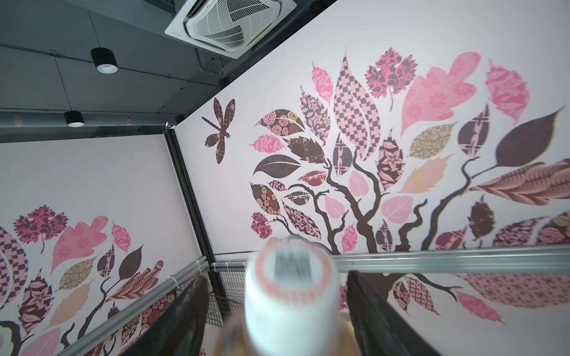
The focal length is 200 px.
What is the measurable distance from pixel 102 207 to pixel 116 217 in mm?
46

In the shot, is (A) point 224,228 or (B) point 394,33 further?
(A) point 224,228

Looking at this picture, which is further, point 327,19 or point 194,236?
point 194,236

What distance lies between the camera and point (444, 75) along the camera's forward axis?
0.35 m

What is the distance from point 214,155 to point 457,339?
765 millimetres

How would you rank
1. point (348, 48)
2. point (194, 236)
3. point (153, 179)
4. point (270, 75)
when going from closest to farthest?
point (348, 48)
point (270, 75)
point (153, 179)
point (194, 236)

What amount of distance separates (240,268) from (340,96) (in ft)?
1.95

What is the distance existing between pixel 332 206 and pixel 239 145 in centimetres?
32.9

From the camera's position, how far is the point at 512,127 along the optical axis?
318 millimetres

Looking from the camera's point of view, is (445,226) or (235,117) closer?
(445,226)

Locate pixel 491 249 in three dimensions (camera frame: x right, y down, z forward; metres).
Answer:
(0.372, 0.131, 0.346)

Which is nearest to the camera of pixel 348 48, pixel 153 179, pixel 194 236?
pixel 348 48

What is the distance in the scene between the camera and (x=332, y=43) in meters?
0.43

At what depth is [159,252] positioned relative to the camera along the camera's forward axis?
67.9 centimetres

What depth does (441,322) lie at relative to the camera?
43.3cm

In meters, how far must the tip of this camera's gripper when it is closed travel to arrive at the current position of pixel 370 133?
0.41

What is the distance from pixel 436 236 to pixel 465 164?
0.474ft

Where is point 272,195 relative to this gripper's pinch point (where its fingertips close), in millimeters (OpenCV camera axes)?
(-12, 25, 507)

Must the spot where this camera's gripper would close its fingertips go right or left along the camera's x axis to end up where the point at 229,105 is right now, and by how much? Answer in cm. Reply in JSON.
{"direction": "left", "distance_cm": 14.5}

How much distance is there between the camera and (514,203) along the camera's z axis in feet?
1.10

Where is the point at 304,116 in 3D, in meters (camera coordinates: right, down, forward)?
(0.070, -0.124, 0.499)

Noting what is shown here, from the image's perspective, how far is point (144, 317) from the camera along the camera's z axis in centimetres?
60.8

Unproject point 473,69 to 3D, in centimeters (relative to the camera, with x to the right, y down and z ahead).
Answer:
(32.4, -15.2, 32.7)

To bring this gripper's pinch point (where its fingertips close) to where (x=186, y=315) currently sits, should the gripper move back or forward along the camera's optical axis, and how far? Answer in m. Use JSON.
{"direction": "back", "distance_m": 0.020}

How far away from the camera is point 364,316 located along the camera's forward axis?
0.08 m

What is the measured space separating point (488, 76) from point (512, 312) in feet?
1.32

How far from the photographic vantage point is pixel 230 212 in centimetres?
71.2
